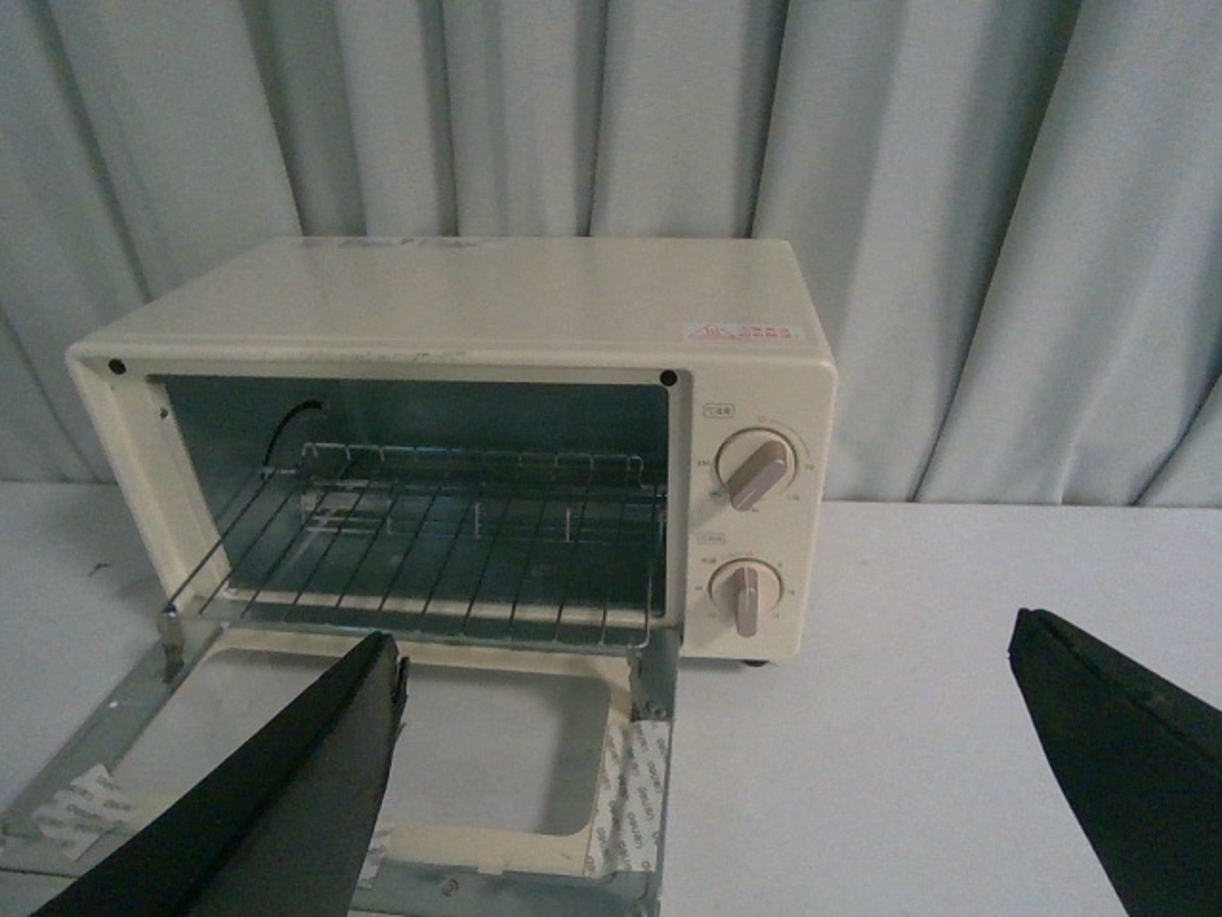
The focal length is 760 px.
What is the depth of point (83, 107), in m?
0.477
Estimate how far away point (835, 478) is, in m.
0.597
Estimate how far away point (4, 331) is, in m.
0.562
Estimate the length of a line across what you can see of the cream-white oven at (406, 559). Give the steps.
Actual size ≈ 35.7 cm
Opposite edges: (142, 533), (807, 600)
Size in pixels = √((807 − 142)² + (600 − 533)²) = 668 px
